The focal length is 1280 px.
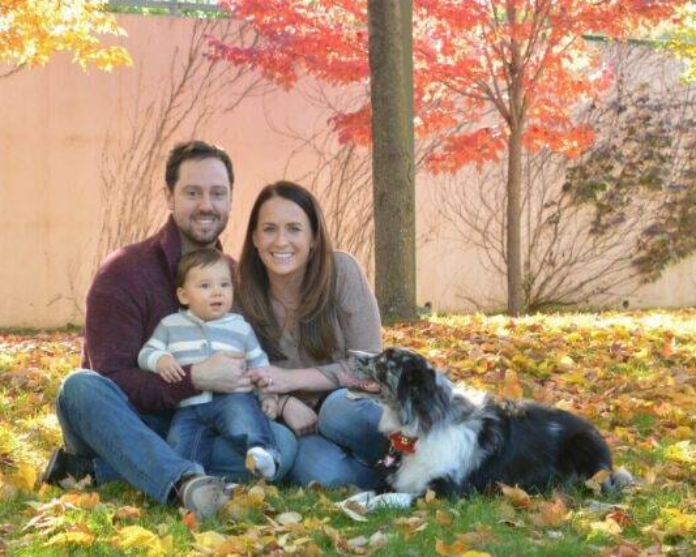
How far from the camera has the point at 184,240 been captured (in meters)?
4.61

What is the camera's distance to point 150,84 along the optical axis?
45.3 feet

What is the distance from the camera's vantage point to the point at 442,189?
15012mm

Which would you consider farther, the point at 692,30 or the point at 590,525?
the point at 692,30

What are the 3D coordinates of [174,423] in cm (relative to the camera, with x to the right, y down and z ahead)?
(-61, 50, 446)

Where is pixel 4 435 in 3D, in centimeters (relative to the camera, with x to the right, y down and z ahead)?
(-151, 69, 560)

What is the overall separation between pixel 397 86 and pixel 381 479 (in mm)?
5109

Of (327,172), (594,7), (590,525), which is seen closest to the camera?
(590,525)

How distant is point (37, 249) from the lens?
1356cm

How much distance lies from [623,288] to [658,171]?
1564mm

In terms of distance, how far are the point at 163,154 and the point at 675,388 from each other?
8.46 m

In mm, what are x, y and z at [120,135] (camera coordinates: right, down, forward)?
(-2449, -1548, 13736)

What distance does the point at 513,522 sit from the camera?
3870 mm

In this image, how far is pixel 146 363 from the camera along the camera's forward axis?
4.41 meters

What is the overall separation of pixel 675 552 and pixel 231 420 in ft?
5.04

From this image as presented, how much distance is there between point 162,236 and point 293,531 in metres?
1.30

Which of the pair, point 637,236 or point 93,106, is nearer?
point 93,106

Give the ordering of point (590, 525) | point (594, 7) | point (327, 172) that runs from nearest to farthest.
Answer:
point (590, 525), point (594, 7), point (327, 172)

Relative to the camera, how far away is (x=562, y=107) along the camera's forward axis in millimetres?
13010

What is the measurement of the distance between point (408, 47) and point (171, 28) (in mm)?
4901

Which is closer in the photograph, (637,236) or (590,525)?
(590,525)

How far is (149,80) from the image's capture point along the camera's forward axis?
1381 centimetres

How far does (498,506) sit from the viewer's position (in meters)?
4.09
